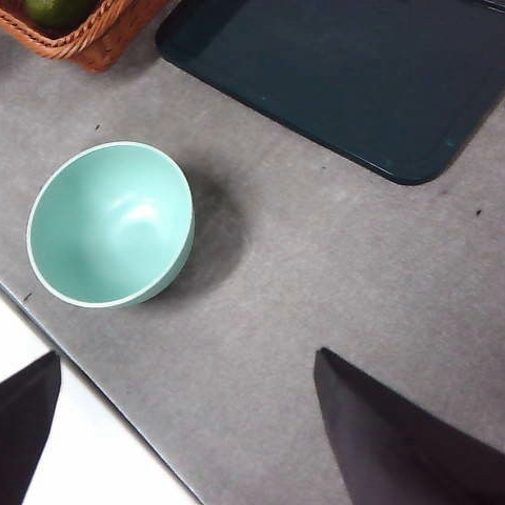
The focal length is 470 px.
is the teal bowl at (109, 230) more right than the gripper fingers
(1) Yes (2) No
2
How far is it, along the gripper's heading, from the fingertips to the teal bowl at (109, 230)?
(1) 25.1 centimeters (2) 12.1 centimeters
1
